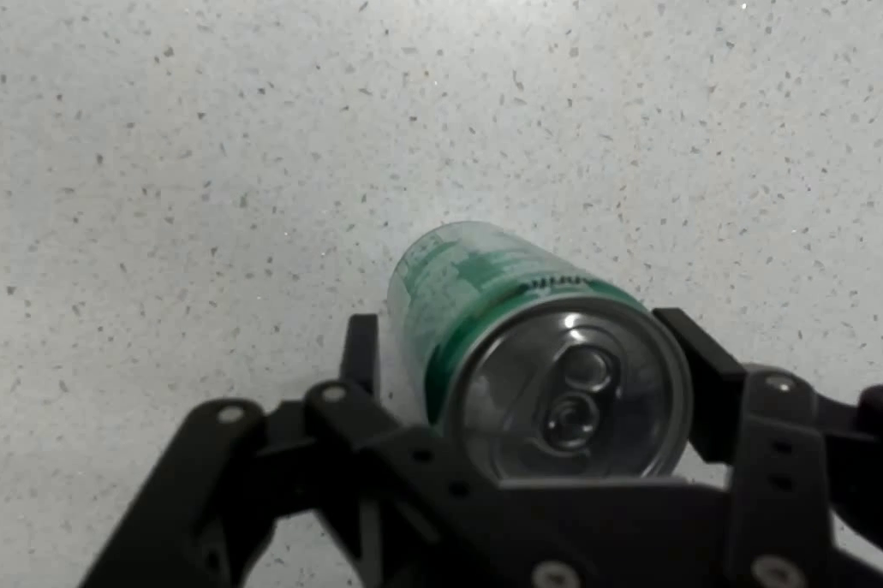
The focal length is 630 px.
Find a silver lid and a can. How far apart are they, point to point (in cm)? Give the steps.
Silver lid: at (570, 398), depth ≈ 13.9 cm
Can: at (548, 364), depth ≈ 13.7 cm
Gap across the image ≈ 1.0 cm
Depth gap = 13.9 − 13.7 = 0.2 cm
Distance = √(gap across the image² + depth gap²) = √(1.0² + 0.2²) = 1.0 cm
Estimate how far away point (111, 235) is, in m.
0.21
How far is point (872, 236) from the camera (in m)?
0.24
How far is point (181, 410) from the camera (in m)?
0.23
